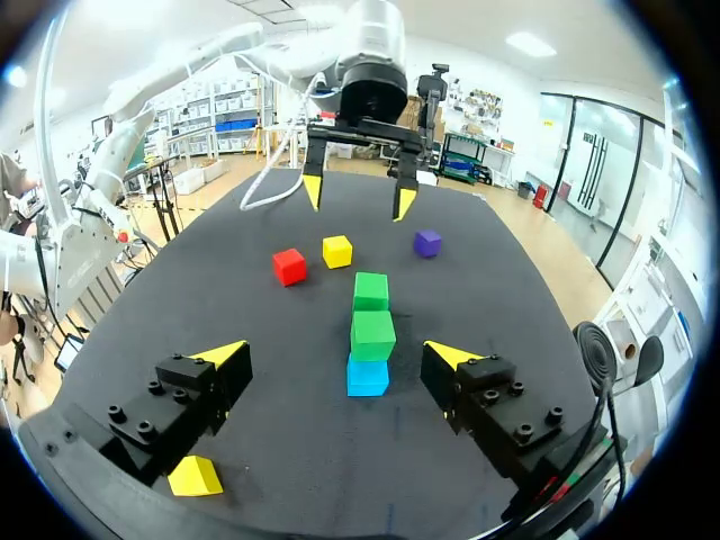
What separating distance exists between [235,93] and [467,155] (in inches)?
173.20

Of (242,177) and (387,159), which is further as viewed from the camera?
(387,159)

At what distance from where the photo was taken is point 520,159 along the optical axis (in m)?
3.433

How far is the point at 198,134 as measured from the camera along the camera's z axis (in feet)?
8.555

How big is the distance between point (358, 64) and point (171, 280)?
353 millimetres

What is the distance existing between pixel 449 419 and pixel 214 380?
0.088m

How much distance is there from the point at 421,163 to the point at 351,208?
2.311 m

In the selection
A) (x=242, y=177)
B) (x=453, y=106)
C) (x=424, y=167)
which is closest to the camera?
(x=424, y=167)

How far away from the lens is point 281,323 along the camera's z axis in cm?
23.8

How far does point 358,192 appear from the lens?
53.2 centimetres

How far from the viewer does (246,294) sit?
0.266 metres

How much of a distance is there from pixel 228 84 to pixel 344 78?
15.760 ft

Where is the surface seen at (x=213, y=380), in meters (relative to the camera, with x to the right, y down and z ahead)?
(-0.045, 0.041, 0.065)

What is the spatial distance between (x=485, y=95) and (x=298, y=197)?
4.656 metres

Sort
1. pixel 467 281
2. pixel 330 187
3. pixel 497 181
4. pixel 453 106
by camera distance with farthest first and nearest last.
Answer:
pixel 497 181
pixel 453 106
pixel 330 187
pixel 467 281

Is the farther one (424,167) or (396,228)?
(424,167)

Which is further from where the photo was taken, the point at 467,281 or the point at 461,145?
the point at 461,145

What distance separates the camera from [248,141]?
12.597ft

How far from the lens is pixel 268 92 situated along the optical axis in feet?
10.832

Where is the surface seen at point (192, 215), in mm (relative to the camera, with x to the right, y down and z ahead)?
(-1512, -461, 2003)

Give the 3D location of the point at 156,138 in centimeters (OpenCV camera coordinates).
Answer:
(-107.4, -70.4, 90.6)

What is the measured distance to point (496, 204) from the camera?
9.353 ft

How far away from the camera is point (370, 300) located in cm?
20.0
